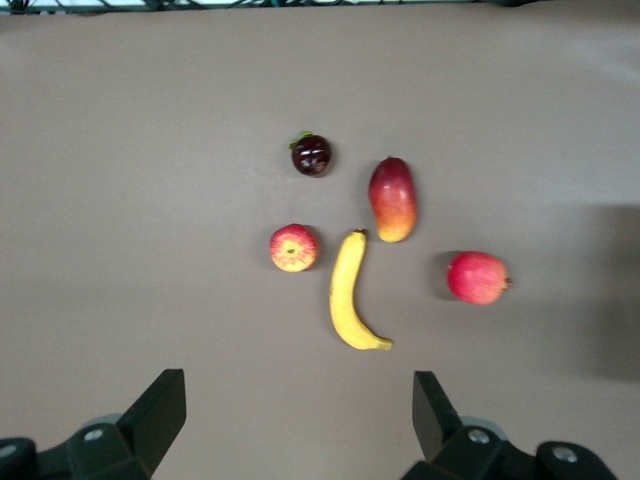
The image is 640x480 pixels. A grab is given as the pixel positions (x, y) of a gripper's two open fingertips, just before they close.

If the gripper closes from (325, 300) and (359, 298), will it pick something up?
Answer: Yes

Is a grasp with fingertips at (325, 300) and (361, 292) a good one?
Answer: Yes

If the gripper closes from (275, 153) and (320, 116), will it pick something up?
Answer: No

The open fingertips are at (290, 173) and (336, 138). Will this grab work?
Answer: Yes

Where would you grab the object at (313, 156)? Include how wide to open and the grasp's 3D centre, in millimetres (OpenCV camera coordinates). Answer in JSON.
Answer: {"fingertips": [[293, 175], [331, 136]], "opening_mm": 82, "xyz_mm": [-16, -135, 595]}

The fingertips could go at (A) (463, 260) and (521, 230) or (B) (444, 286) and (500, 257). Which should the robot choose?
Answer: B

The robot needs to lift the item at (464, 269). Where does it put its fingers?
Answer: [[456, 302], [491, 250]]

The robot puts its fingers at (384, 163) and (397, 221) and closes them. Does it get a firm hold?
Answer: No

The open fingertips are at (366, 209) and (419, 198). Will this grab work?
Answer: Yes

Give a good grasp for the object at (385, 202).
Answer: [[363, 206], [421, 193]]

